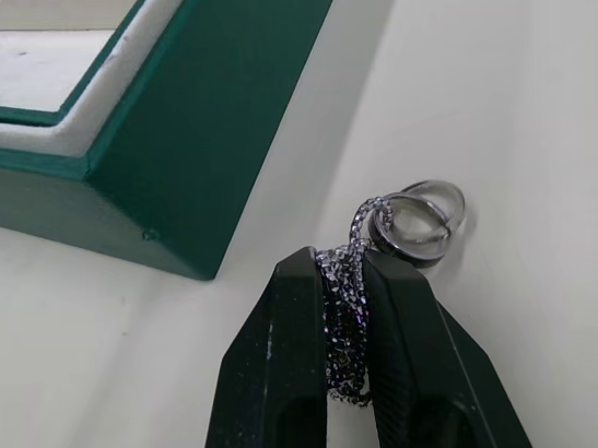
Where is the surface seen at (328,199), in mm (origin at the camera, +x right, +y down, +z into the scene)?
(9, -8, 132)

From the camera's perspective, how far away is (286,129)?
0.15 m

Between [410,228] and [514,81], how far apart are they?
68 millimetres

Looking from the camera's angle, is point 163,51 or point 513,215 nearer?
point 163,51

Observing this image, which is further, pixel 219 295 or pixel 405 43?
pixel 405 43

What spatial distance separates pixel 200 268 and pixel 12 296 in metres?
0.07

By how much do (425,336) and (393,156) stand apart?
7.9cm

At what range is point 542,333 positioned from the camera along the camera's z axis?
0.10 m

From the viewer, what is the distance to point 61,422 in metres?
0.12

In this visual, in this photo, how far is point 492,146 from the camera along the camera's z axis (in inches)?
5.01

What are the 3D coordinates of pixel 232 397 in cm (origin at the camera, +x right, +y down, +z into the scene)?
(-0.9, 2.5, 6.0)

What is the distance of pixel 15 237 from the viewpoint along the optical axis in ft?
0.51

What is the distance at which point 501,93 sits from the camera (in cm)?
13.8

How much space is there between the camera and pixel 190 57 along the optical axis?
4.01 inches

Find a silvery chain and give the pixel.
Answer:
[414, 217]

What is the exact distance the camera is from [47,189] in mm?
93

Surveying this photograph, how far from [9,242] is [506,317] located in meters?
0.17

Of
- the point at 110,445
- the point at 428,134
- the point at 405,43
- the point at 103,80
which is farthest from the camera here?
the point at 405,43
